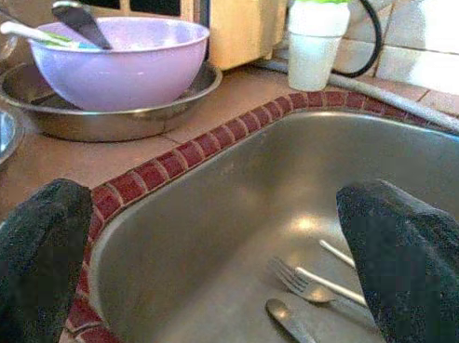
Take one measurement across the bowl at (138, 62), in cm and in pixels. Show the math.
Actual span ~ 12.1 cm
Endpoints: (38, 68), (202, 59)
Span in the image = sqrt((202 - 38)**2 + (68 - 59)**2) = 164 px
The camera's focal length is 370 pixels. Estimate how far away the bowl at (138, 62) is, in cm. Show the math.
Distance = focal length * actual span / span in the image = 370 * 12.1 / 164 = 27.3 cm
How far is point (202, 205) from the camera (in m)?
0.29
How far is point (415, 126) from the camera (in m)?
0.33
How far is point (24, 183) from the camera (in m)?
0.22
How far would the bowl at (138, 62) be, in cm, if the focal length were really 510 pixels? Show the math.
Distance = focal length * actual span / span in the image = 510 * 12.1 / 164 = 37.6 cm
